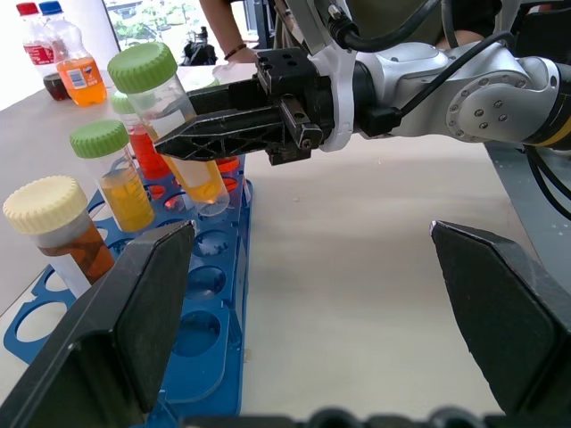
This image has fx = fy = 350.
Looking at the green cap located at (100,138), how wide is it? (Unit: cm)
around 3.3 cm
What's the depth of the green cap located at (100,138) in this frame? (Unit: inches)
around 8.4 in
